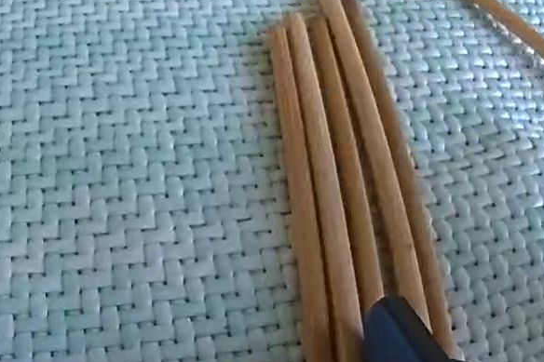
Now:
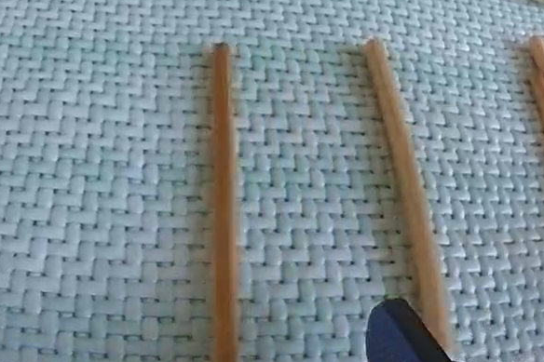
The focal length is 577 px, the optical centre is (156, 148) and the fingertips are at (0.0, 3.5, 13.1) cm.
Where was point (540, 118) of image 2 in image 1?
[316, 65]
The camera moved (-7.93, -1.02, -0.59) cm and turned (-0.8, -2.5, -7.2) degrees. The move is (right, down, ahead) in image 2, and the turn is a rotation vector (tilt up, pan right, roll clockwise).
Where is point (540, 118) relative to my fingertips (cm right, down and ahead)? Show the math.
Same point in image 1: (316, 65)
Lens distortion: too large to triangulate
Estimated depth ≈ 17.3 cm
Right of the camera ≈ 13.7 cm
Down from the camera ≈ -1.1 cm
From the fingertips = (right, down, depth) - fingertips = (13.7, -1.1, 17.3) - (0.0, 3.5, 13.1) = (13.7, -4.6, 4.2) cm
Between the fingers? no
